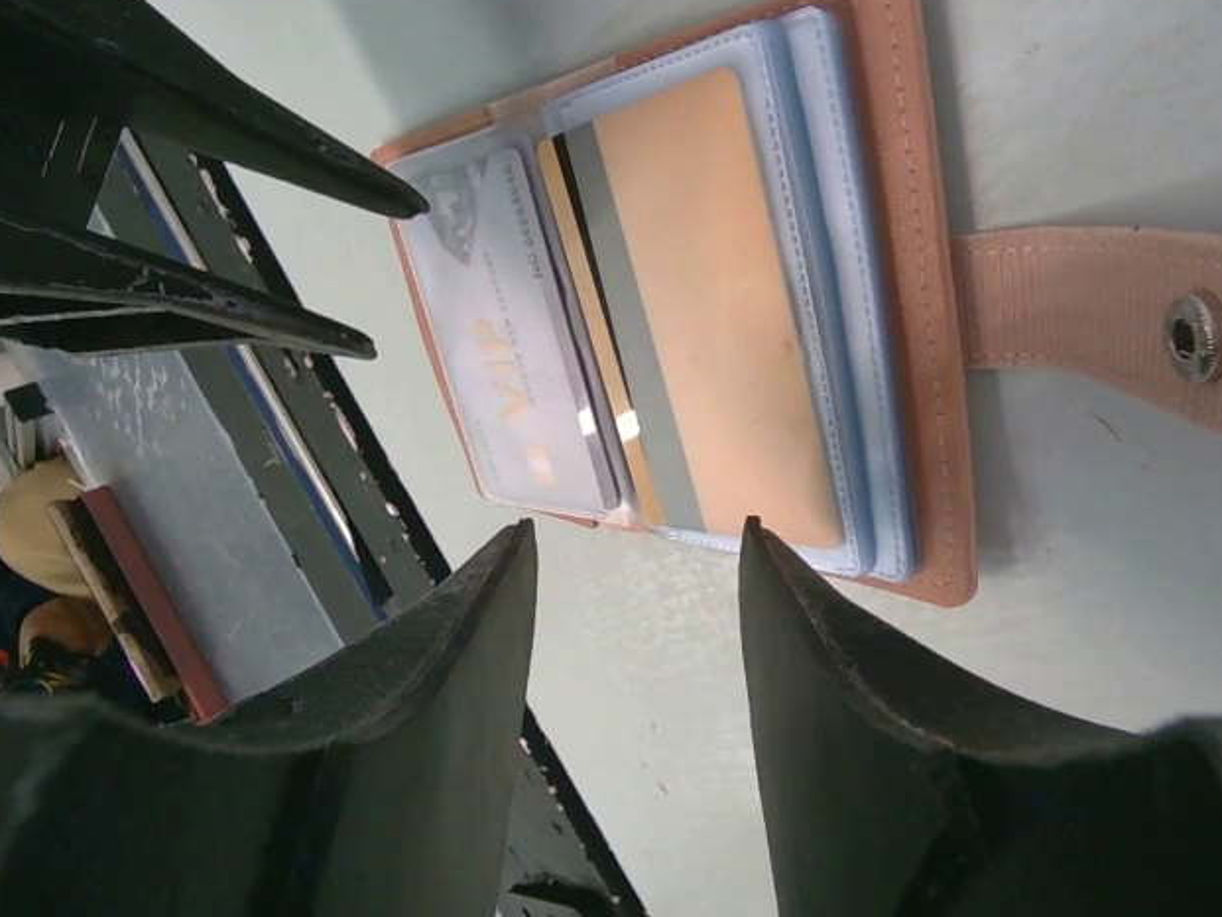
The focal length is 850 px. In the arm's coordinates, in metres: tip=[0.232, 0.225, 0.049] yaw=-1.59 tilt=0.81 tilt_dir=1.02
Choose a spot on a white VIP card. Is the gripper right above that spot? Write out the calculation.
White VIP card: pixel (479, 248)
Where the gripper would land: (735, 477)
Gap right in the picture ≈ -0.080 m
Gap up in the picture ≈ 0.029 m
Picture right, in the arm's axes = (cos(yaw), sin(yaw)) = (cos(-1.59), sin(-1.59)) = (-0.019, -1.000)
Picture up, in the arm's axes = (-sin(yaw), cos(yaw)) = (1.000, -0.019)
Move = gap right · picture right + gap up · picture up = -0.080 · (-0.019, -1.000) + 0.029 · (1.000, -0.019) = (0.031, 0.079) m
Goal = tip + move = (0.232, 0.225) + (0.031, 0.079) = (0.263, 0.304) m
Length of the move = √(0.031² + 0.079²) = 0.085 m
Lined up (within 0.02 m)? 0.085 ≥ 0.02, so no
